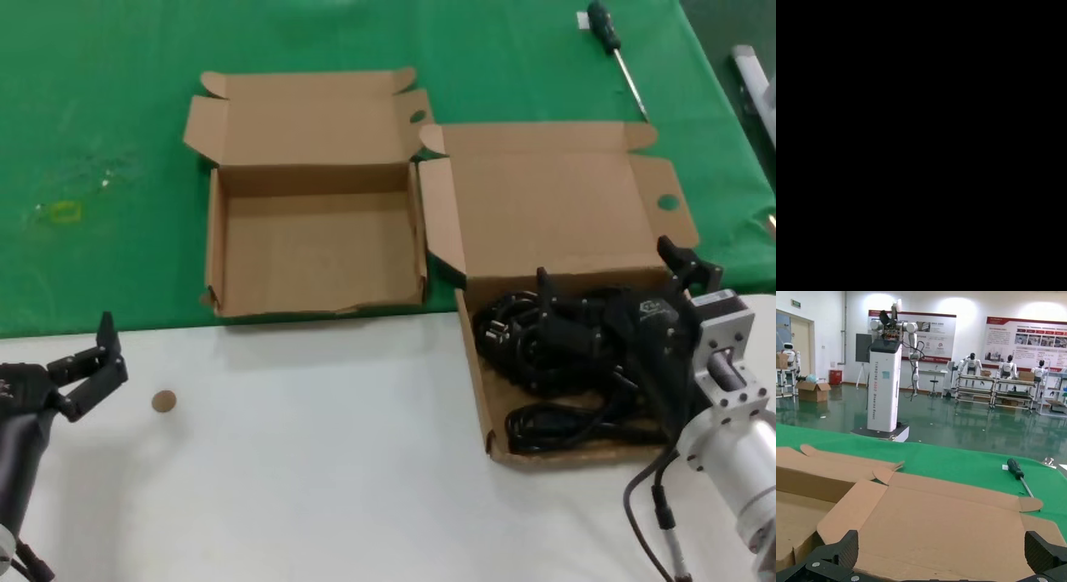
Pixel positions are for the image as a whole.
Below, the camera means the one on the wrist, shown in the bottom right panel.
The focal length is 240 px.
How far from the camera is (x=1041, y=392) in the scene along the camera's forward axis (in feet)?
20.315

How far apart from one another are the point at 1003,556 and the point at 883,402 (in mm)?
2370

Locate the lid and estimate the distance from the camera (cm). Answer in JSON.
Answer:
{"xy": [940, 521], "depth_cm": 34.8}

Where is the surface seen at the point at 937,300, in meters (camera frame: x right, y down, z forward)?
(0.443, -3.732, 6.513)

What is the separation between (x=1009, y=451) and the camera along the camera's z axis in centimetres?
334.1

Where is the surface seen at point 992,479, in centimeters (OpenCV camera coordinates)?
(18.6, 11.2, 61.8)

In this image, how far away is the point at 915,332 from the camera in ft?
8.561

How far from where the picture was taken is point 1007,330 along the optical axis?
20.803 ft

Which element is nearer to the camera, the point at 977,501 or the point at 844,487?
the point at 977,501

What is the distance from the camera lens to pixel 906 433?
2.845 metres

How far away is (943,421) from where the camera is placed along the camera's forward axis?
179.45 inches

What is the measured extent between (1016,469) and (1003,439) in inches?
132.18

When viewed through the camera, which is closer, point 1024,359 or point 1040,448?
point 1040,448

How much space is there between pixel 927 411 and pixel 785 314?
4201 millimetres

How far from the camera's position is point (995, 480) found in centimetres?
61.1

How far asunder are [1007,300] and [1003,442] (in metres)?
4.558

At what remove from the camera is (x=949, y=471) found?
2.096 feet

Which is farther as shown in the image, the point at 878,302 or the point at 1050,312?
the point at 878,302
